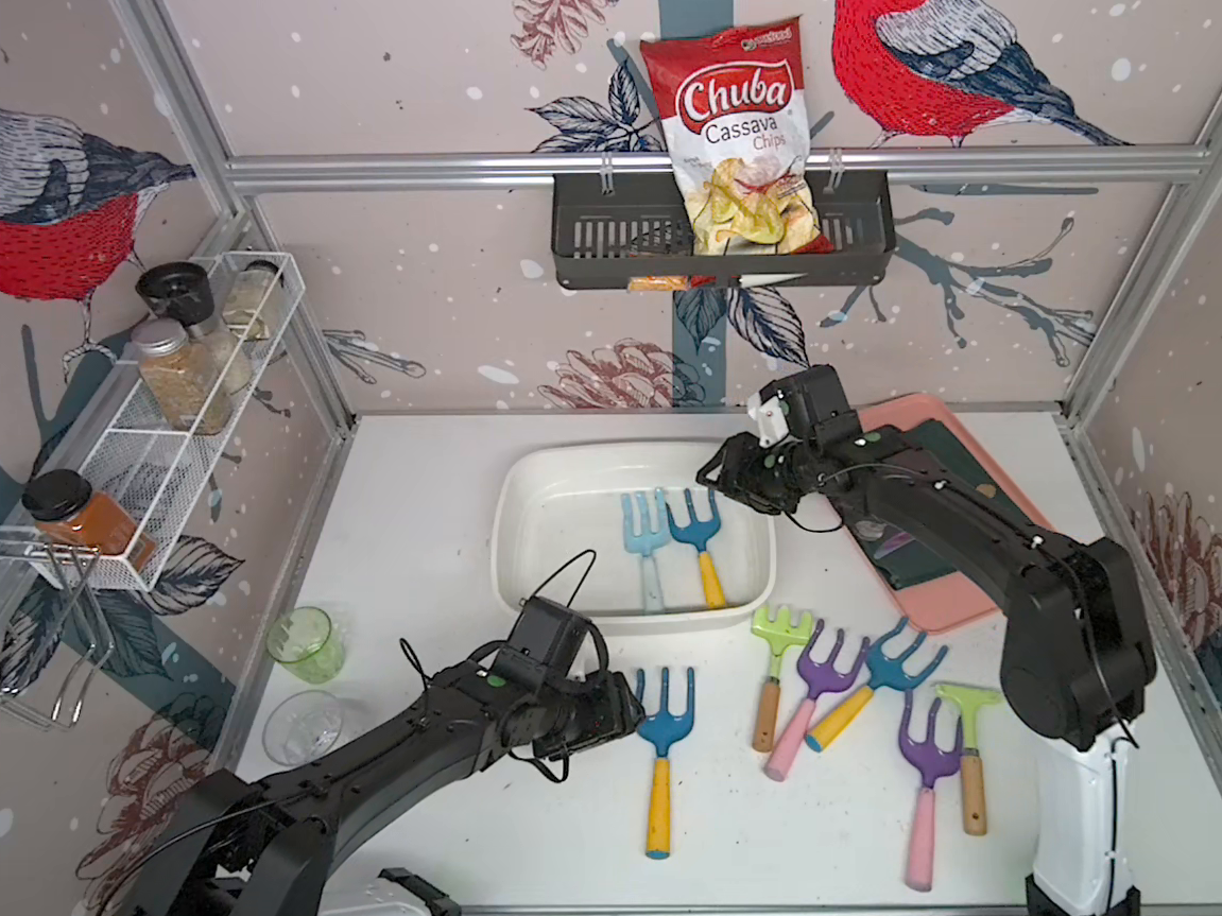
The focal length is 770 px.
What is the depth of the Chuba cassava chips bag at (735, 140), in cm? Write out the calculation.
Endpoints: (719, 27), (751, 254)
Physical size ≈ 24.1 cm
Size in the image = √((751 - 719)² + (254 - 27)²) = 229 px
Distance = focal length × physical size / size in the image = 770 × 24.1 / 229 = 81.0 cm
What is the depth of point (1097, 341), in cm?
118.1
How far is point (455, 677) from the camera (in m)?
0.642
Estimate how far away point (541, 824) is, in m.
0.842
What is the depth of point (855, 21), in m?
0.860
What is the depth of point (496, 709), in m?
0.614
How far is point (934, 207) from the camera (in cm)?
104.6
